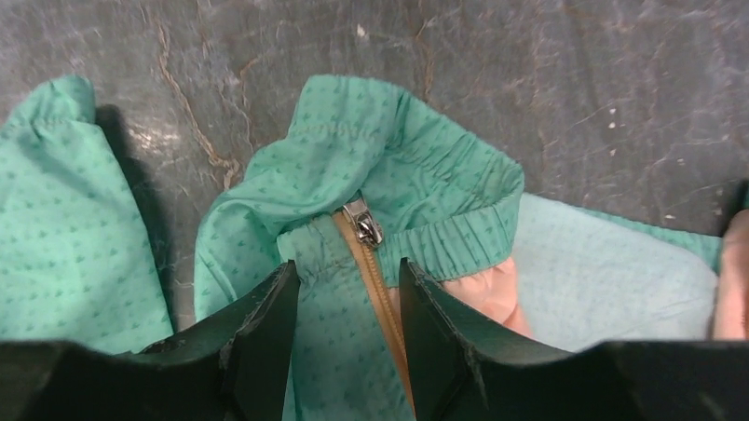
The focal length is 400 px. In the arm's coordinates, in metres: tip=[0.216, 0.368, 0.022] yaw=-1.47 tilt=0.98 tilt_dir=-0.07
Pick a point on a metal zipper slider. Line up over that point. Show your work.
Metal zipper slider: pixel (360, 219)
Going straight down, the gripper lands at: (346, 269)
Error right in the picture ≈ 0.005 m
Error up in the picture ≈ 0.020 m
Picture right, in the arm's axes = (cos(yaw), sin(yaw)) = (cos(-1.47), sin(-1.47)) = (0.101, -0.995)
Picture up, in the arm's axes = (-sin(yaw), cos(yaw)) = (0.995, 0.101)
Move = error right × picture right + error up × picture up = 0.005 × (0.101, -0.995) + 0.020 × (0.995, 0.101) = (0.020, -0.003) m
Goal = tip + move = (0.216, 0.368) + (0.020, -0.003) = (0.236, 0.365) m
Distance to move = √(0.020² + (-0.003)²) = 0.02022 m
Lined up before moving (within 0.02 m)? 0.02022 ≥ 0.02, so no
